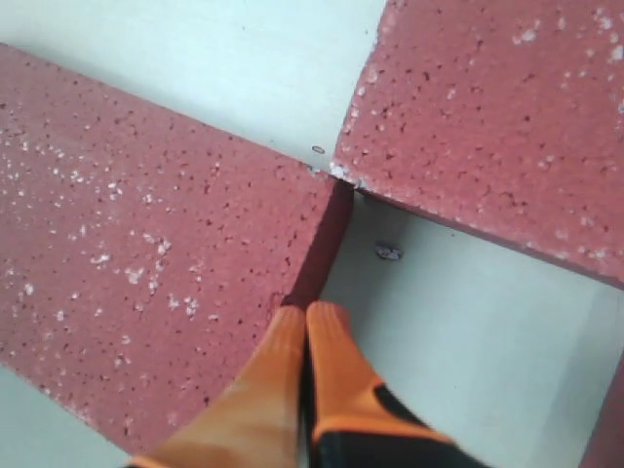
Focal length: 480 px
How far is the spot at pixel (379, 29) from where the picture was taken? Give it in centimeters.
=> About 15.7 centimeters.
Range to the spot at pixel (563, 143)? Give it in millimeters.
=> About 137 millimeters from the camera.
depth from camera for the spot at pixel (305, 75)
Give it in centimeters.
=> About 21.7 centimeters.
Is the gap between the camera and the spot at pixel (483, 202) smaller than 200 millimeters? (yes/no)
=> Yes
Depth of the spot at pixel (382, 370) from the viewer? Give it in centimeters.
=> About 19.5 centimeters from the camera.
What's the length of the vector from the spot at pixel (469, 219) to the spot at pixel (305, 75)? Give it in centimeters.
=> It's about 10.9 centimeters.
